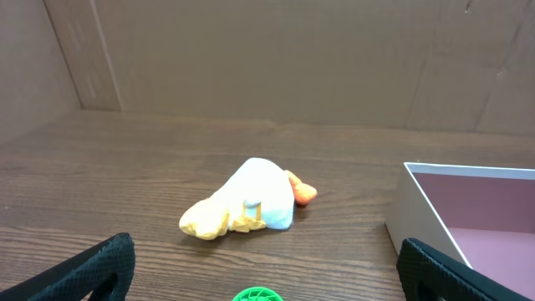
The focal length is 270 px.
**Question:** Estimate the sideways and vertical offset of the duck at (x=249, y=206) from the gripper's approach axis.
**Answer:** 0.8 inches to the left; 4.4 inches down

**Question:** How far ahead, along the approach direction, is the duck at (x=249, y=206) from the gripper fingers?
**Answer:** approx. 6.7 inches

